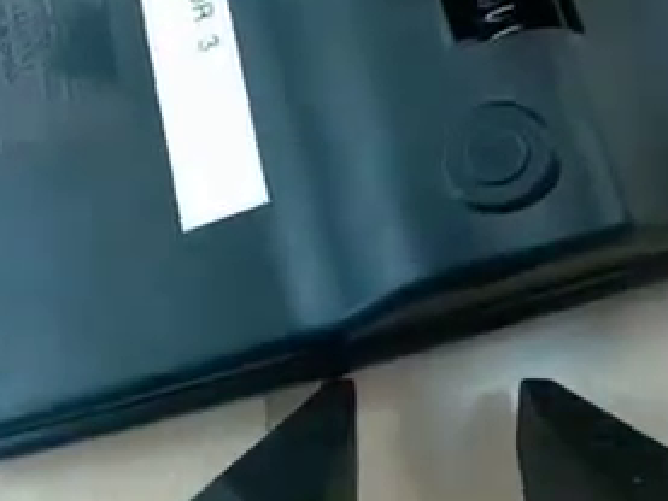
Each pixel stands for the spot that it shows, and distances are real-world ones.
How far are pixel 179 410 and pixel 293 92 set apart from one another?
0.05 meters

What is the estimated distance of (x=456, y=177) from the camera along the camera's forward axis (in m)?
0.09

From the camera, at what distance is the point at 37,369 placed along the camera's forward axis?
104 millimetres

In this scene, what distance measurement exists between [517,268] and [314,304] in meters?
0.03

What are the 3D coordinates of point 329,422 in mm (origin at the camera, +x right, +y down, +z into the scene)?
(0, 20, 88)

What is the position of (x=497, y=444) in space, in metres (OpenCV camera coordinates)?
(0.026, 0.030, 0.120)

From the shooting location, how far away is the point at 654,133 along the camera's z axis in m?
0.10

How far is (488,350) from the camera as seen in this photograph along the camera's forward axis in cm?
12.3

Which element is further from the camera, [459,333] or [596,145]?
[459,333]

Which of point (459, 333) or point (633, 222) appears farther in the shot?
point (459, 333)

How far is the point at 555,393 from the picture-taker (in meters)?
0.10

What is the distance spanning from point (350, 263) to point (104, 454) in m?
0.05

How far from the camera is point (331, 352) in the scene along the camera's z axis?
0.345 ft

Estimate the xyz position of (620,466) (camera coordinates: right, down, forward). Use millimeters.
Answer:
(28, 21, 75)

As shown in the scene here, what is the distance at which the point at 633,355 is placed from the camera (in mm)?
123

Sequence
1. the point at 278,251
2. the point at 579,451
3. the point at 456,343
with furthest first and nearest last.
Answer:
the point at 456,343 → the point at 278,251 → the point at 579,451

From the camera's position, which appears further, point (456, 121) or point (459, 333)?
point (459, 333)

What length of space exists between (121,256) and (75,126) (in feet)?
0.07

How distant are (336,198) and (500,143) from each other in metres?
0.02

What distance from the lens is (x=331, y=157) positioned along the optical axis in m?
0.10

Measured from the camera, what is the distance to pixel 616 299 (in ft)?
0.41

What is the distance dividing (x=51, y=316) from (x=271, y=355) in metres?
0.03

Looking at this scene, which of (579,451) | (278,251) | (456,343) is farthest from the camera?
(456,343)
